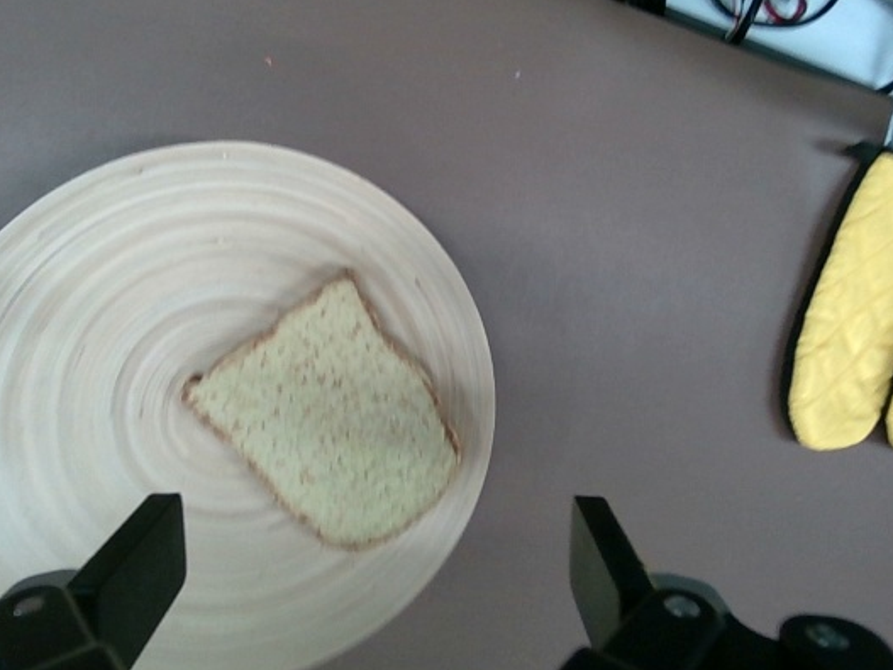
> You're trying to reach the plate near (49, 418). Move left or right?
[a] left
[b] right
a
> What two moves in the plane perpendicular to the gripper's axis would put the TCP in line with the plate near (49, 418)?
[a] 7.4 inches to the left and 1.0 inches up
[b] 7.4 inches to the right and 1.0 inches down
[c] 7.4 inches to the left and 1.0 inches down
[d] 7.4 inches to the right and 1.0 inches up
c
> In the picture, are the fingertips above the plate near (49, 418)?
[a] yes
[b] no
b
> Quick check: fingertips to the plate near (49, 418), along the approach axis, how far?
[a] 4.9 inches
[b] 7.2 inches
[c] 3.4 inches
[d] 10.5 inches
b
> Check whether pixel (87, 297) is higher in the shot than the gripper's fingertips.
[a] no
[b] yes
b
